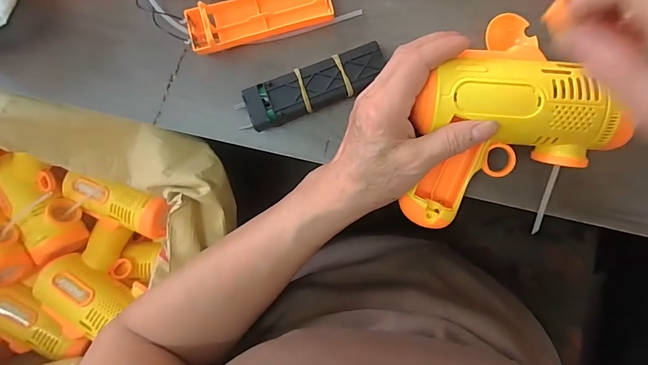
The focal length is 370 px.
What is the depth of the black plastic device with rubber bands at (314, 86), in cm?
28.7
